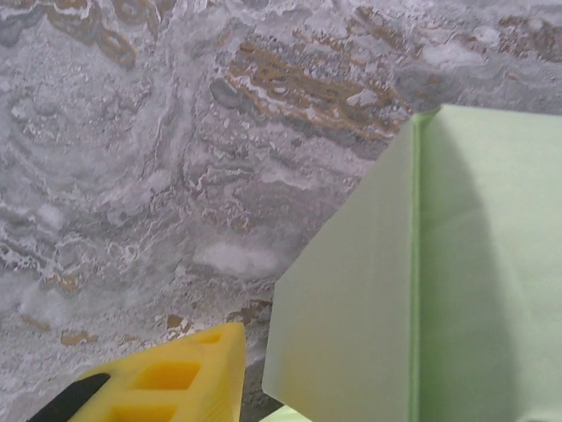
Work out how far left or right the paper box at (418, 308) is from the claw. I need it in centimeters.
2 cm right.
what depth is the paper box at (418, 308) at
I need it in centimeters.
Approx. 5 cm.
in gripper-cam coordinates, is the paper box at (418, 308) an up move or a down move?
Up.
